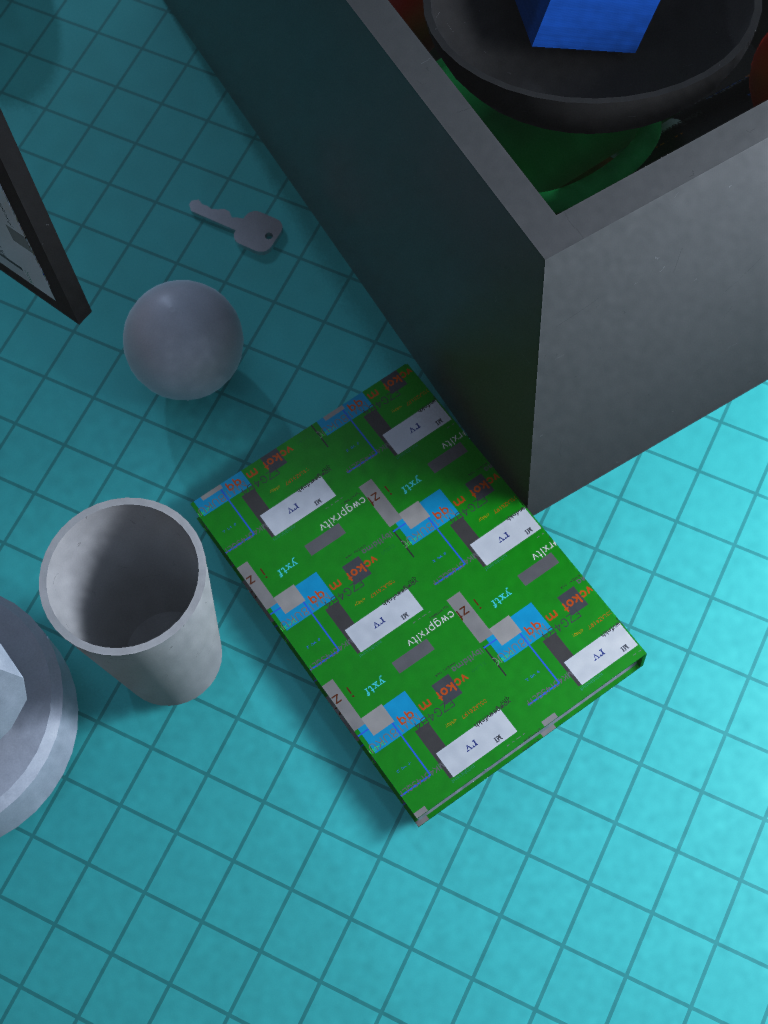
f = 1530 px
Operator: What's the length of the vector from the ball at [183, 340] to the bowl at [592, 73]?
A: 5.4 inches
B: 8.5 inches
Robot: B
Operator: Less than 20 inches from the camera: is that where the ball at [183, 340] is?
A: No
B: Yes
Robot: A
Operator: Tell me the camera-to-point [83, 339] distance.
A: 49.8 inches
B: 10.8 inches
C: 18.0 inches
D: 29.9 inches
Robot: D
